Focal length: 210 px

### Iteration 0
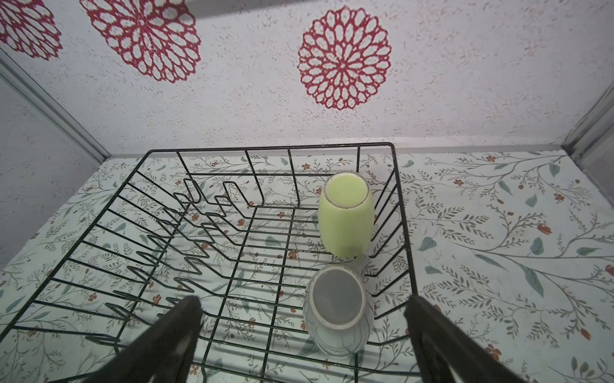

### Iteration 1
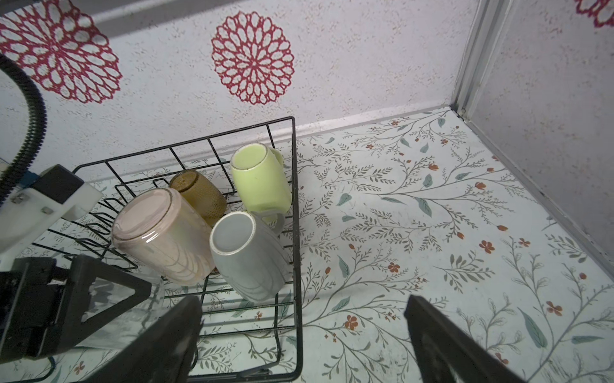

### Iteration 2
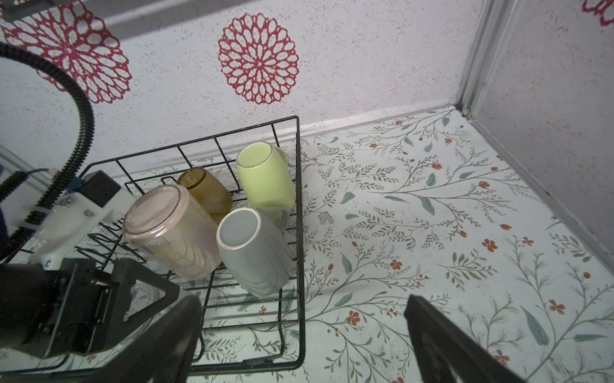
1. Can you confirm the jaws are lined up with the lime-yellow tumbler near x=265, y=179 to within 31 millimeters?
No
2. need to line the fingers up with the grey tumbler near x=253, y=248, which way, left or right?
left
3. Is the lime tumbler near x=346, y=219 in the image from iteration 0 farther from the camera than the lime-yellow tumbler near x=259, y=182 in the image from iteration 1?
No
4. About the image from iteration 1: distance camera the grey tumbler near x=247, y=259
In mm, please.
223
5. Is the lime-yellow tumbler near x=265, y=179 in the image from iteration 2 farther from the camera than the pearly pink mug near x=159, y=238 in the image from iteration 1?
Yes
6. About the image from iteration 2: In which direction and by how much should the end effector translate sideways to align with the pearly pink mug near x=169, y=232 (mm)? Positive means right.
-156
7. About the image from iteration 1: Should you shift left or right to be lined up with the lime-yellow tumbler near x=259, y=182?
left
